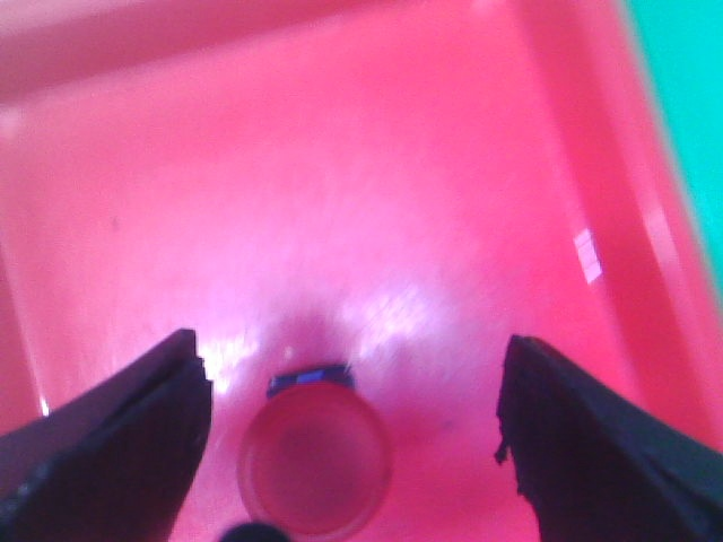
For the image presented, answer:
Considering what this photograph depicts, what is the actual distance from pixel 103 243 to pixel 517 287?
16.1 cm

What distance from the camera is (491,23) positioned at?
0.777 ft

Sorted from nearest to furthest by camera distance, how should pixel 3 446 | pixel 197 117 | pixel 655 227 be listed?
pixel 3 446 < pixel 655 227 < pixel 197 117

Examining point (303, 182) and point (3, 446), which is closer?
point (3, 446)

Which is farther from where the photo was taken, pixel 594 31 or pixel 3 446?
pixel 594 31

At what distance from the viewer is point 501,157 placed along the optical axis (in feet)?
0.76

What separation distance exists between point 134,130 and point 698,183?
0.755 ft

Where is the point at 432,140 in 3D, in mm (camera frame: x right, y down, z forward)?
(29, -44, 229)

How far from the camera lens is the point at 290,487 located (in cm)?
13.6

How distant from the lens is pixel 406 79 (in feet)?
0.76

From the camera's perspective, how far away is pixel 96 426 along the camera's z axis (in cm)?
7.3

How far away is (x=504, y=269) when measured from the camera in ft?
0.73

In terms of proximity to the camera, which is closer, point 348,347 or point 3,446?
point 3,446

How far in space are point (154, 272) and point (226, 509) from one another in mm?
89

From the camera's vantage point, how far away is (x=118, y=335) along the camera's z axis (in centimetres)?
20.4

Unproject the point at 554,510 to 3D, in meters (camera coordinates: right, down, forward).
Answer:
(0.032, 0.044, 0.092)

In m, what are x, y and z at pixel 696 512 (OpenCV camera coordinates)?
(0.037, 0.030, 0.062)

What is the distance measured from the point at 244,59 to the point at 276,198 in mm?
59

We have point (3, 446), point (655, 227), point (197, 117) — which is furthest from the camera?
point (197, 117)

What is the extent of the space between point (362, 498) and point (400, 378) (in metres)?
0.08

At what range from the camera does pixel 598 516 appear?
79 millimetres

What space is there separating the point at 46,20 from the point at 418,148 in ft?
0.46

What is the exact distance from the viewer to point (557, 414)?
9.1cm
